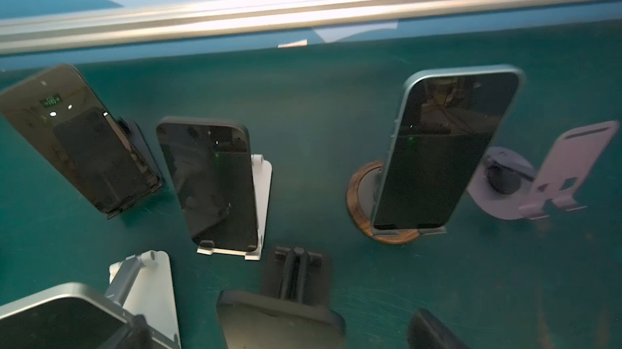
Hit the dark phone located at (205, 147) sideways toward the nearest side edge of the frame. Which way is that, left or right?
left

In a left-right flipped copy of this image, is the dark phone to the right or left of the gripper?
right

